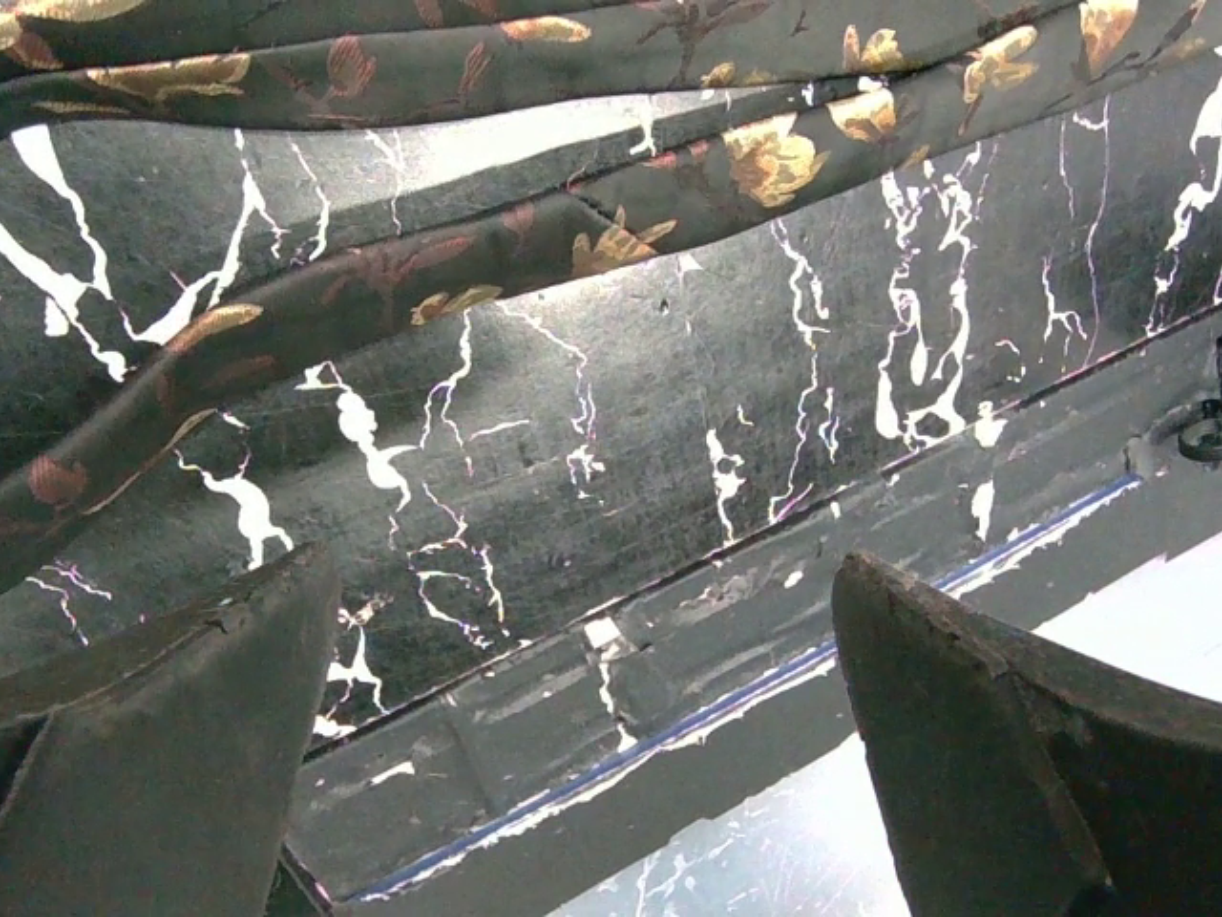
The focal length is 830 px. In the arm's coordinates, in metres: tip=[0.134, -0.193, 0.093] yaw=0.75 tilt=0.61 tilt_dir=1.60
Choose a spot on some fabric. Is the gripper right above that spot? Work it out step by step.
Fabric: at (995, 65)
Where the gripper would land: (457, 416)
Gap right in the image ≈ 0.151 m
Gap up in the image ≈ 0.085 m
Image right, in the arm's axes = (cos(yaw), sin(yaw)) = (cos(0.75), sin(0.75)) = (0.732, 0.682)
Image up, in the arm's axes = (-sin(yaw), cos(yaw)) = (-0.682, 0.732)
Move = gap right · image right + gap up · image up = 0.151 · (0.732, 0.682) + 0.085 · (-0.682, 0.732) = (0.053, 0.165) m
New position = tip + move = (0.134, -0.193) + (0.053, 0.165) = (0.187, -0.028) m
Distance to move = √(0.053² + 0.165²) = 0.173 m
Lined up (within 0.02 m)? 0.173 ≥ 0.02, so no
